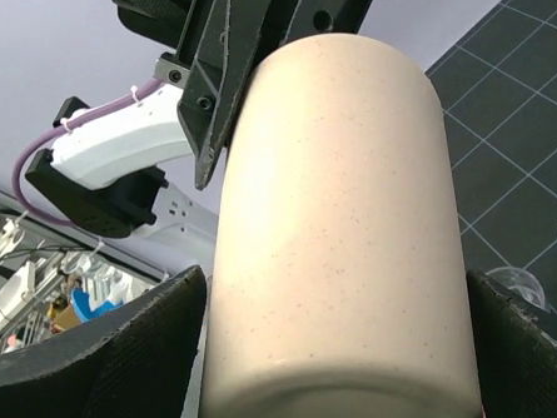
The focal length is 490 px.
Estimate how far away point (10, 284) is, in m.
1.352
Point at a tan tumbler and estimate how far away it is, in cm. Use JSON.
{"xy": [342, 389], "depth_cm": 9.3}
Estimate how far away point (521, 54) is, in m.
0.800
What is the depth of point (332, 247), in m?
0.106
